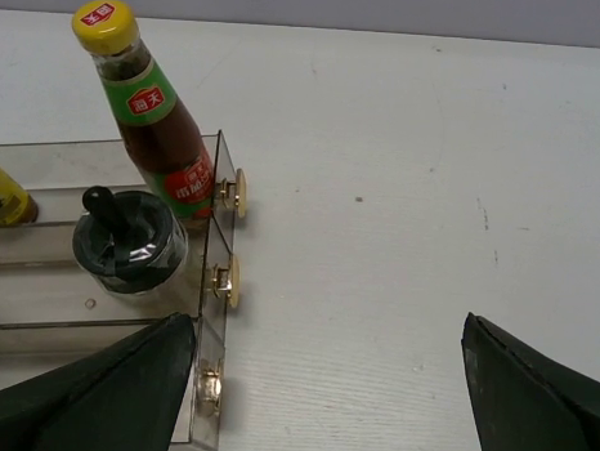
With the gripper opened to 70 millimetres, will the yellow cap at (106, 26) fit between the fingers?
yes
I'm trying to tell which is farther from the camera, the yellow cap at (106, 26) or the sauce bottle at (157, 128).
The sauce bottle sits farther back.
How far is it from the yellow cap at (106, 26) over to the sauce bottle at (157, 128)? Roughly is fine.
About 69 millimetres apart.
